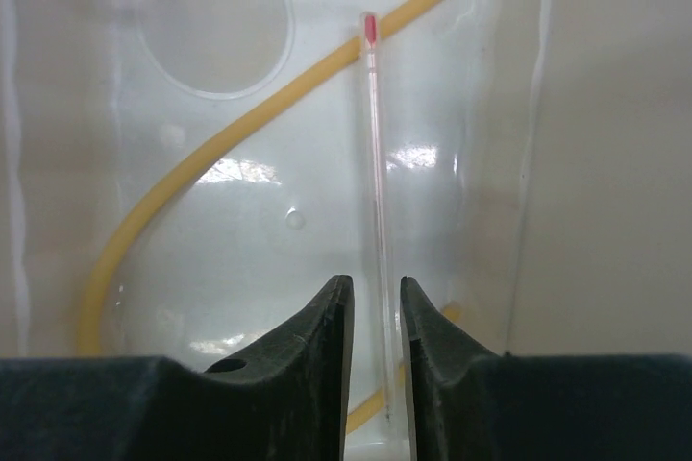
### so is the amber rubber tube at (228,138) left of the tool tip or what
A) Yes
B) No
A)

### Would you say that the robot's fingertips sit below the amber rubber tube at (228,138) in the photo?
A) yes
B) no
A)

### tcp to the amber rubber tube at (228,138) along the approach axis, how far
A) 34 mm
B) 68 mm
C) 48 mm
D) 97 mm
B)

